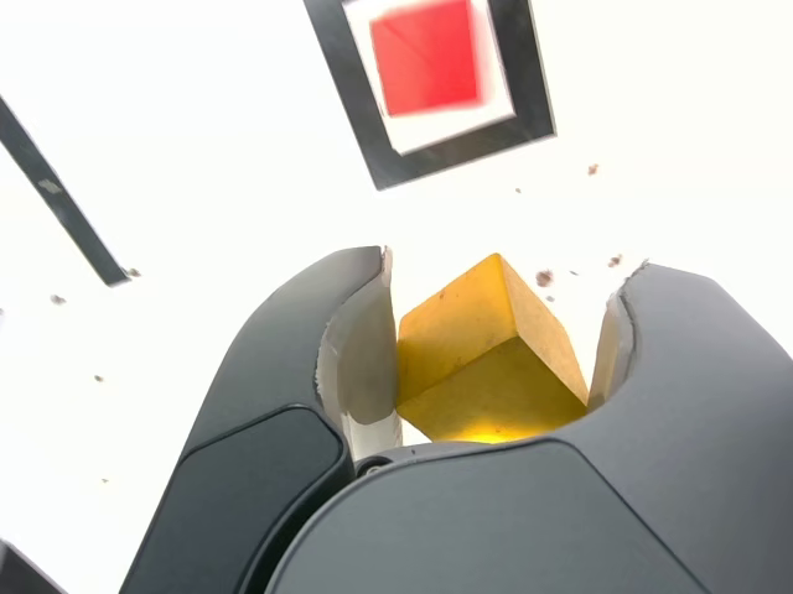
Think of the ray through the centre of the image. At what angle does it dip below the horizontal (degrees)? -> 60
